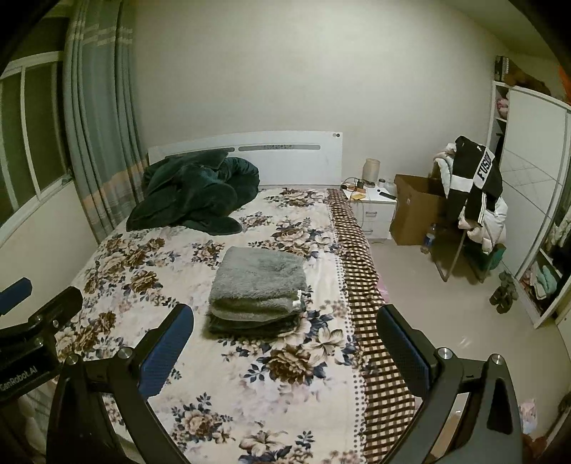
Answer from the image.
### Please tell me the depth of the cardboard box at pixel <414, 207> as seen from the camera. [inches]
Around 65.5 inches

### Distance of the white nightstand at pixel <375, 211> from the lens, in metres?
Around 1.745 metres

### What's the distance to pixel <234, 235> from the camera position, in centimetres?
Around 124.8 centimetres

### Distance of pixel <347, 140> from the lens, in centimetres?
Around 175.1 centimetres

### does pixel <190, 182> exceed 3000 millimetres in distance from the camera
Nope

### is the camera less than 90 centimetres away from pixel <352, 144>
Nope

